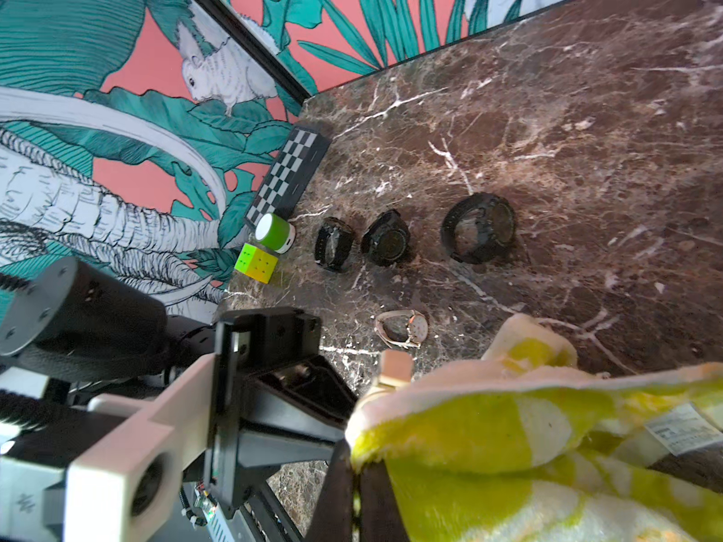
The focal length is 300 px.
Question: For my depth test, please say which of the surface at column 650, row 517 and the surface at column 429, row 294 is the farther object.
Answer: The surface at column 429, row 294.

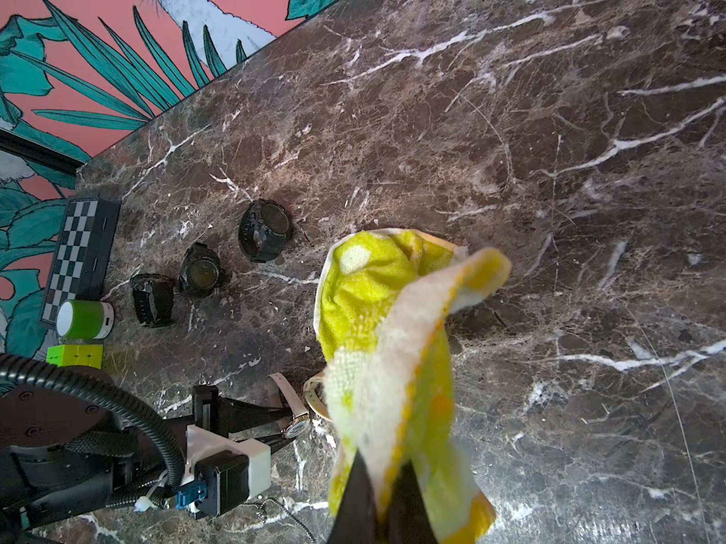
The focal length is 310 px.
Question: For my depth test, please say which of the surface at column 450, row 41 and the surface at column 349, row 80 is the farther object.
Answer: The surface at column 349, row 80.

